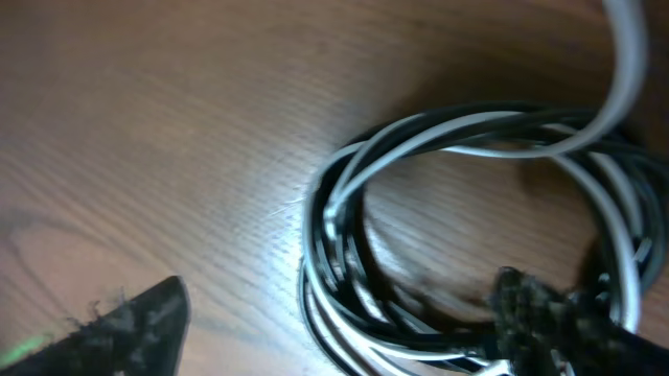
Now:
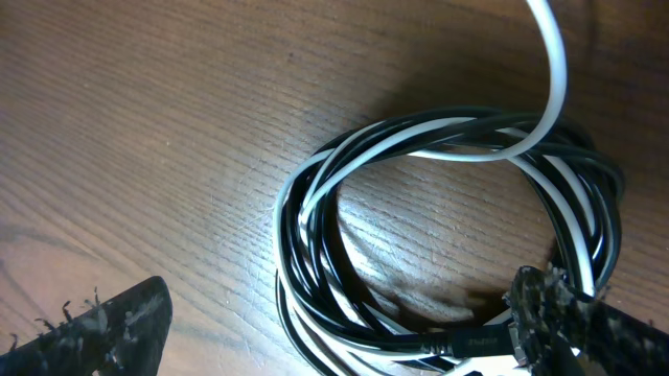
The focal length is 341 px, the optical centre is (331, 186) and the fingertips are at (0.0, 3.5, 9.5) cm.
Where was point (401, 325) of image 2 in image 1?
[427, 324]
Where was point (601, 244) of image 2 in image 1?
[649, 247]
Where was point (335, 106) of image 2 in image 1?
[366, 97]
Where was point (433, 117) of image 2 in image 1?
[474, 111]
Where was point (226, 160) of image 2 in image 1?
[249, 151]
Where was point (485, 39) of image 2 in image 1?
[530, 31]
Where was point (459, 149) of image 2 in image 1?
[497, 144]
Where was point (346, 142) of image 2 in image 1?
[379, 135]
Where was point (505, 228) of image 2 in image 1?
[540, 227]
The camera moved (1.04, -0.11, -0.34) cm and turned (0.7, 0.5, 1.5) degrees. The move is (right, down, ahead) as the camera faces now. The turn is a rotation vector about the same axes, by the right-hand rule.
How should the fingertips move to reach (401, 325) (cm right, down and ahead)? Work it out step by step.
Same point in image 1: (427, 324)
Lens distortion: small
Corrected for the turn = (427, 324) rotated by (-0.7, -0.5, -1.5) degrees = (428, 326)
Parallax in x = 428 − 401 = 27 px
Pixels from centre = 428 − 331 = 97 px
Depth = (focal length × move right − pixels from centre × move ahead) ÷ parallax = (341 × 1.04 − 97 × (-0.34)) ÷ 27 = (354.64 − (-32.98)) ÷ 27 = 387.62 ÷ 27 = 14.4 cm
Right of the camera = (x − centre x) × depth ÷ focal length = (401 − 331) × 14.4 ÷ 341 = 3.0 cm
Down from the camera = (y − centre y) × depth ÷ focal length = (325 − 186) × 14.4 ÷ 341 = 5.9 cm
Offset = (right, down, depth) − fingertips = (3.0, 5.9, 14.4) − (0.0, 3.5, 9.5) = (3.0, 2.4, 4.9) cm
If I closed now, would that point be between the fingertips? no
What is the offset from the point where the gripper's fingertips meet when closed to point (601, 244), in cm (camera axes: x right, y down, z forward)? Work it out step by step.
Same point in image 1: (649, 247)
Lens distortion: small
Corrected for the turn = (649, 247) rotated by (-0.7, -0.5, -1.5) degrees = (646, 243)
Parallax in x = 646 − 601 = 45 px
Pixels from centre = 646 − 331 = 315 px
Depth = (focal length × move right − pixels from centre × move ahead) ÷ parallax = (341 × 1.04 − 315 × (-0.34)) ÷ 45 = (354.64 − (-107.1)) ÷ 45 = 461.74 ÷ 45 = 10.3 cm
Right of the camera ≈ 8.3 cm
Down from the camera ≈ 1.8 cm
Offset = (right, down, depth) − fingertips = (8.3, 1.8, 10.3) − (0.0, 3.5, 9.5) = (8.3, -1.7, 0.8) cm
If I closed now, would that point be between the fingertips? no
